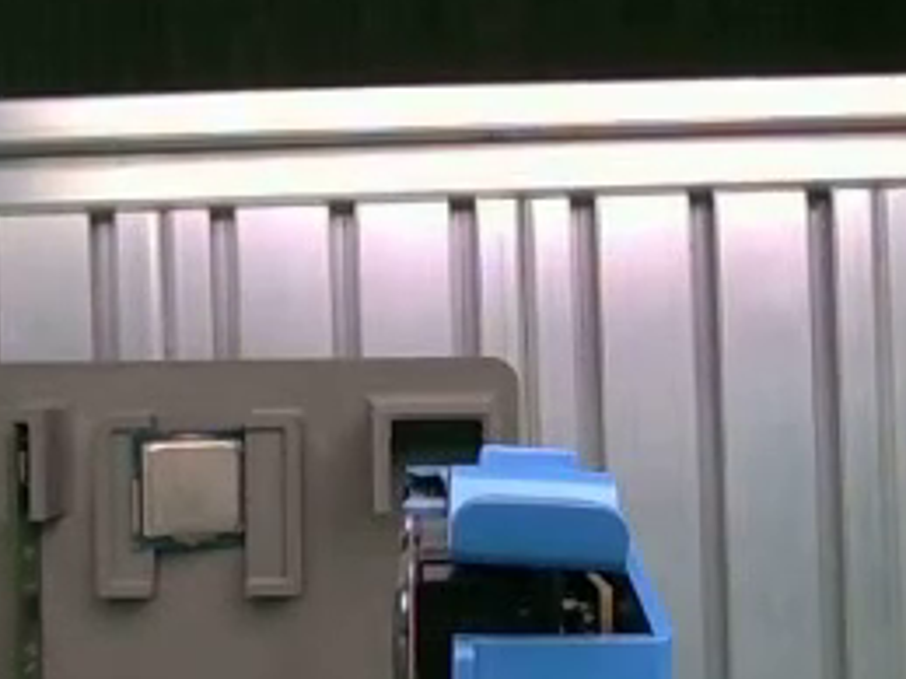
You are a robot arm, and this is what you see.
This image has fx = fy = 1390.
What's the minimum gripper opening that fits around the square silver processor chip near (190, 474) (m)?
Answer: roughly 0.031 m
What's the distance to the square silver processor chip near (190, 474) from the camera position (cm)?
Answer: 43.8 cm.
